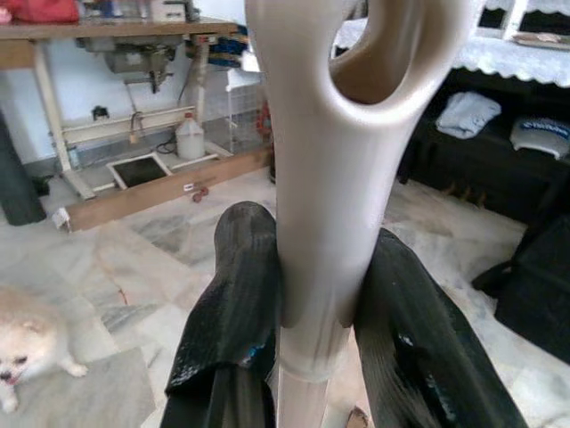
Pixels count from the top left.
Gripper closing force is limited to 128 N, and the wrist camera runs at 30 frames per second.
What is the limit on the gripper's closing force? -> 128 N
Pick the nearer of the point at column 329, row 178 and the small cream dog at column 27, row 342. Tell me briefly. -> The point at column 329, row 178.
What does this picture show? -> A black gripper holds a pale, tube-like object with a hole near its top, in a room with a marble-look floor, a sewing table and a small fluffy dog.
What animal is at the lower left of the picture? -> A small fluffy dog
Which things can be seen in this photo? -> Pale tube-like object, black gripper fingers, dog, sewing table, plastic jug, folded cloth, cap
